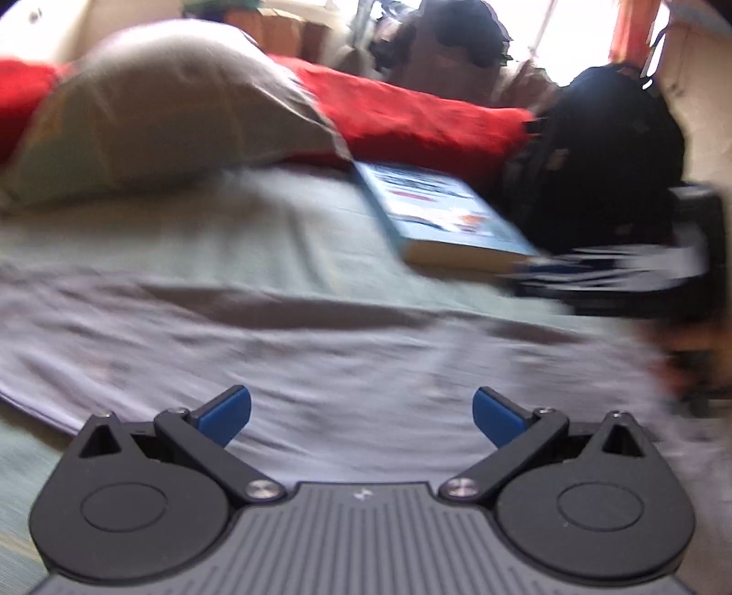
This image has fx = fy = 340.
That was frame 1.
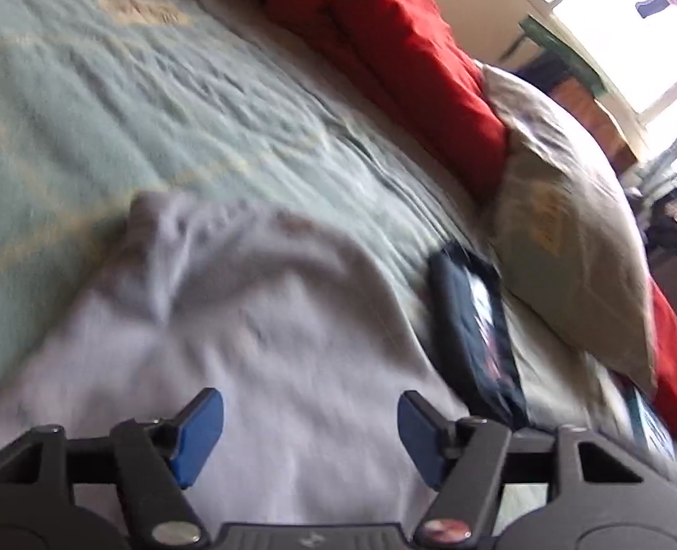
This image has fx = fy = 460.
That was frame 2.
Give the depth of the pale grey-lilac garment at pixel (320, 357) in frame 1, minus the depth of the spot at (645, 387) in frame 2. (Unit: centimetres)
-44.6 cm
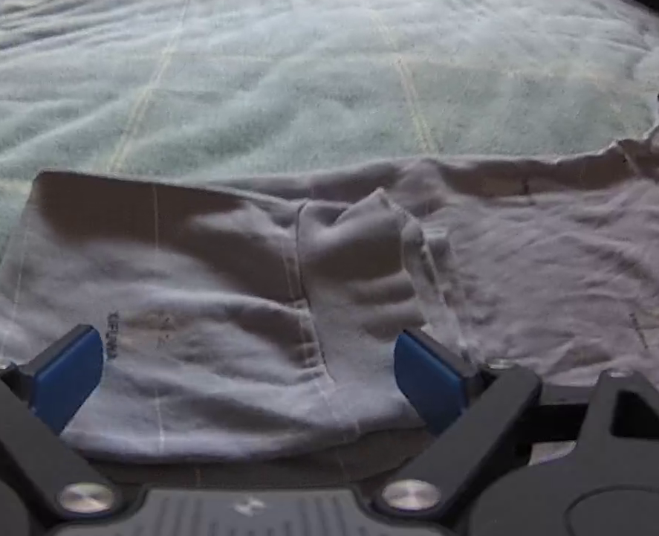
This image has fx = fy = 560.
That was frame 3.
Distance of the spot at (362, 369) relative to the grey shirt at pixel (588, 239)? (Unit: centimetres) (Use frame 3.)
13.8 cm
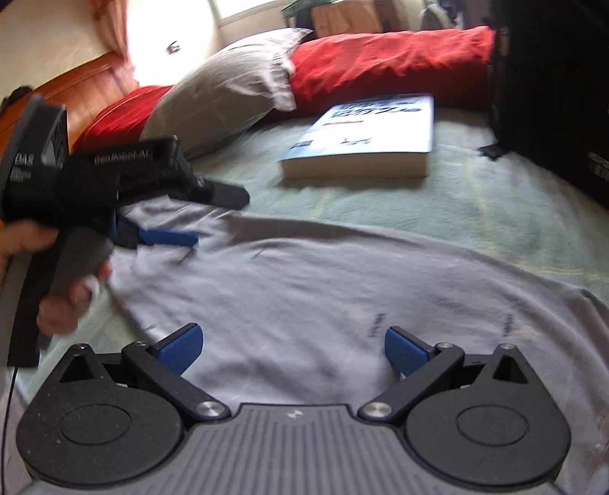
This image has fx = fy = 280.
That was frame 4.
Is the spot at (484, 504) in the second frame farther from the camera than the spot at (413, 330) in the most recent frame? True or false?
false
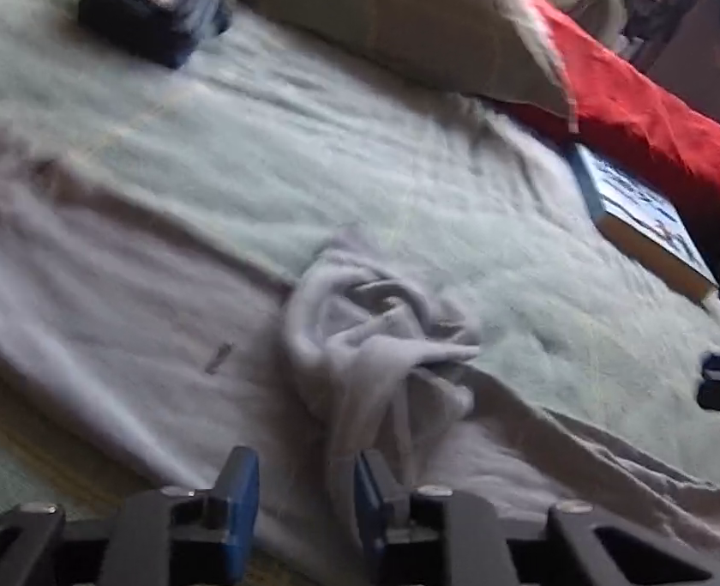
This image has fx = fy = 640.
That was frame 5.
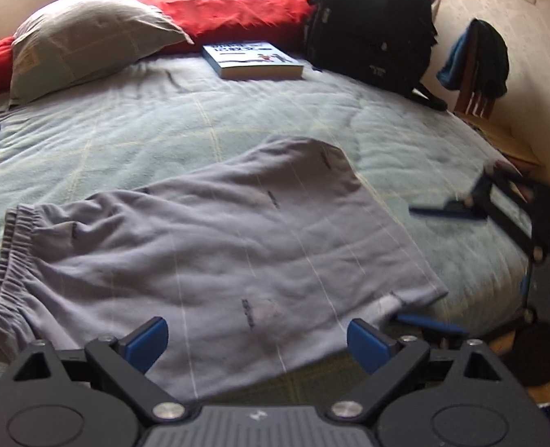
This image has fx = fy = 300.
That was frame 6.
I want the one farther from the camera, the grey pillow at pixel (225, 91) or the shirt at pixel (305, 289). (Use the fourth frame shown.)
the grey pillow
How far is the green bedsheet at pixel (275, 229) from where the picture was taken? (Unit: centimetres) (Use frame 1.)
30.4 cm
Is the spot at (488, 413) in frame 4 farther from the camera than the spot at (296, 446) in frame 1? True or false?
false
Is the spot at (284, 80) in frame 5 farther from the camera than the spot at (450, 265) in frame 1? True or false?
true
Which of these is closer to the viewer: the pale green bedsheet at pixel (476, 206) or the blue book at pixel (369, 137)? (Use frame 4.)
the pale green bedsheet
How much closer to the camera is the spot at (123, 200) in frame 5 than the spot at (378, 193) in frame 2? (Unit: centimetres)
19.6 cm
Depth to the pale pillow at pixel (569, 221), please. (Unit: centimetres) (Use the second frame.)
60.1 cm
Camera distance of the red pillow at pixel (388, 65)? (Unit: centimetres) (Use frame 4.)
42.5 cm
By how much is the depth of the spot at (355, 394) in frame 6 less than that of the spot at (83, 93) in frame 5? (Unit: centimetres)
26.2 cm
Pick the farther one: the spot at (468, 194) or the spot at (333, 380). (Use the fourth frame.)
the spot at (468, 194)
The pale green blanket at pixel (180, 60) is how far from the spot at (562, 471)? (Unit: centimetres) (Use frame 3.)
34.2 cm
